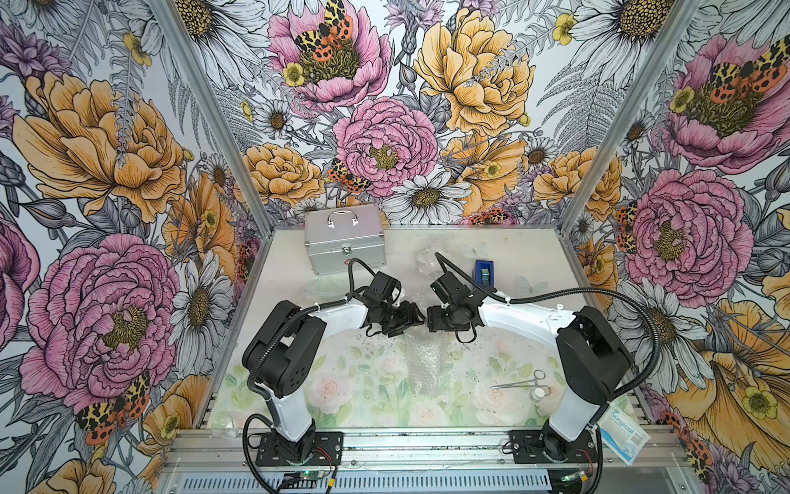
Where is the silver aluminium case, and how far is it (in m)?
(333, 237), 0.998 m
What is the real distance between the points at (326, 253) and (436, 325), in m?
0.432
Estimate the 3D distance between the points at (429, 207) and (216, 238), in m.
0.728
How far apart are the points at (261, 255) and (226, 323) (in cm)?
30.9
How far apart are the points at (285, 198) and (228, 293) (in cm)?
39.3
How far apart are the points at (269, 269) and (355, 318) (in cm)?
59.3
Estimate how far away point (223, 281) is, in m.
0.980
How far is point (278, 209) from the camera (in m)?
1.212
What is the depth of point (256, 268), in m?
1.175
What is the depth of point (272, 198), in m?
1.166
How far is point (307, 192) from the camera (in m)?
1.149
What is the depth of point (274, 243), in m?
1.198
